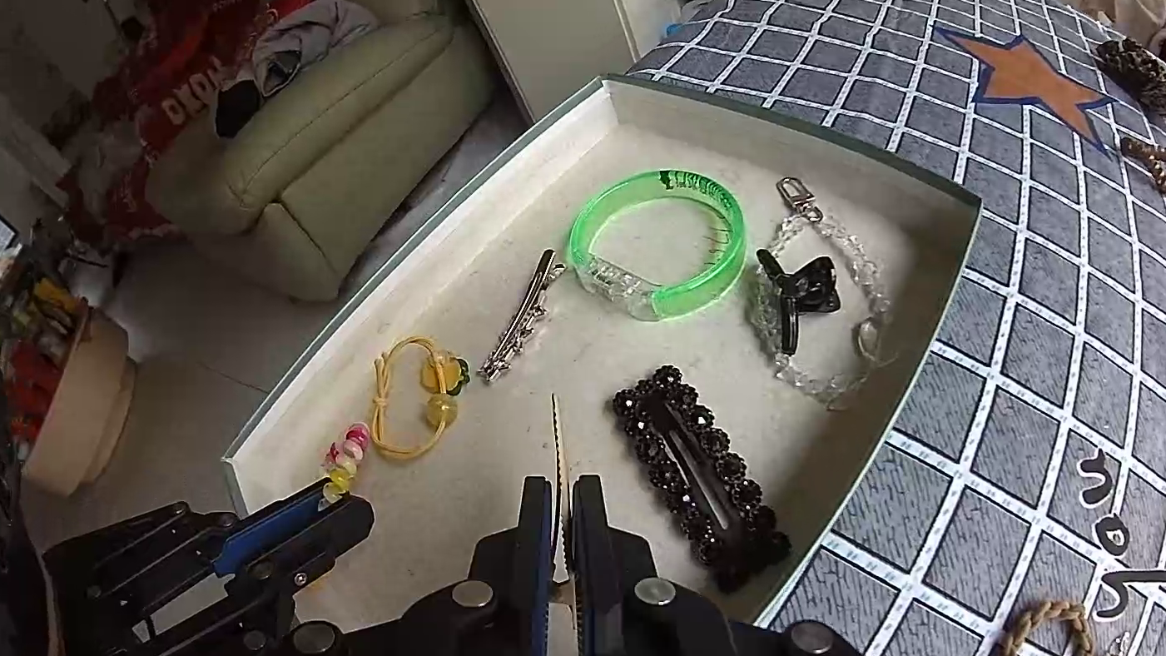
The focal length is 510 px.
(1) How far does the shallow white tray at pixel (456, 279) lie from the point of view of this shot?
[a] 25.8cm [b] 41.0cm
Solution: [a] 25.8cm
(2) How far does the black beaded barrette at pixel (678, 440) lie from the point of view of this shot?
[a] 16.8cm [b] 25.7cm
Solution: [a] 16.8cm
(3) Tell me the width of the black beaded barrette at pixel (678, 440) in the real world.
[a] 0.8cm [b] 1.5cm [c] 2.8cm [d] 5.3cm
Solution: [c] 2.8cm
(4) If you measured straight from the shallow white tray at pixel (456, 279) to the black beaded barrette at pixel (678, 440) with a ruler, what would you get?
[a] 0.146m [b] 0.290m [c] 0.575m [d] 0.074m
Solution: [a] 0.146m
